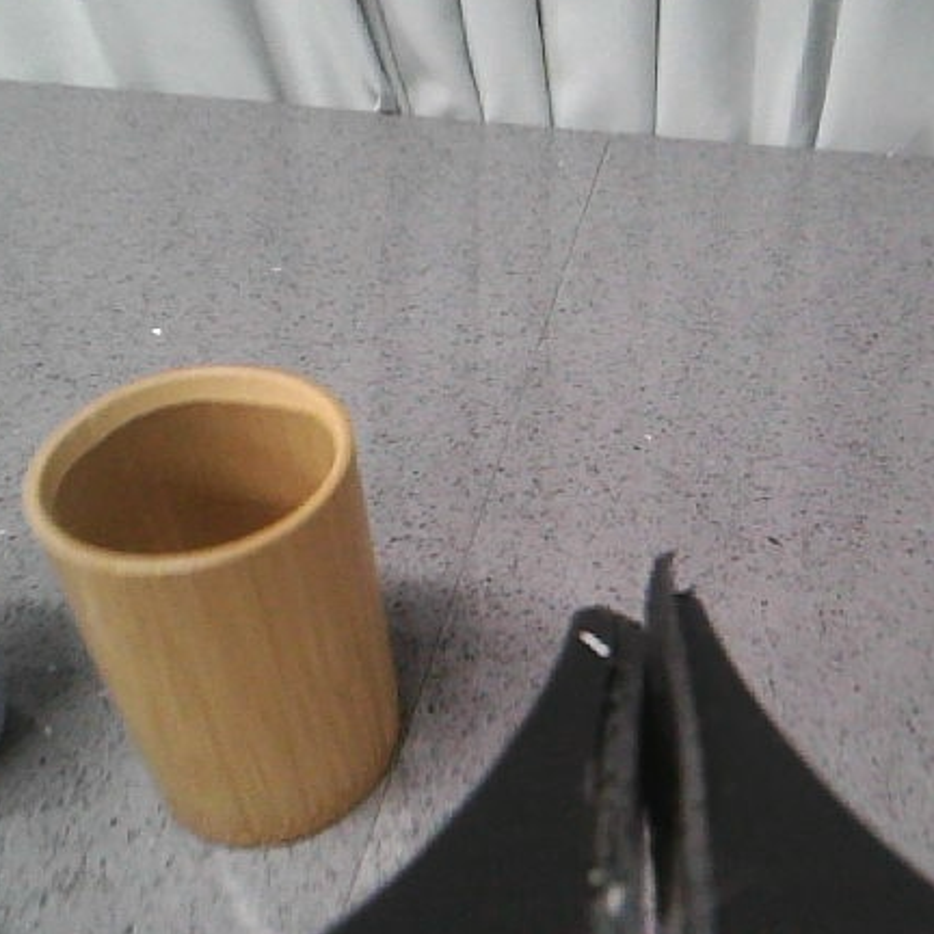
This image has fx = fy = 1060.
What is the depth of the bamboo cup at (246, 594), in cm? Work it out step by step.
Physical size ≈ 14.7 cm
Endpoints: (147, 378), (345, 811)
Apparent size = √((345 − 147)² + (811 − 378)²) = 476 px
Depth = focal length × physical size ÷ apparent size = 1060 × 14.7 ÷ 476 = 32.7 cm
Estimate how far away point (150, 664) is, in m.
0.275
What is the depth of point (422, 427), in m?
0.491
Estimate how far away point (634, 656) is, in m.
0.100
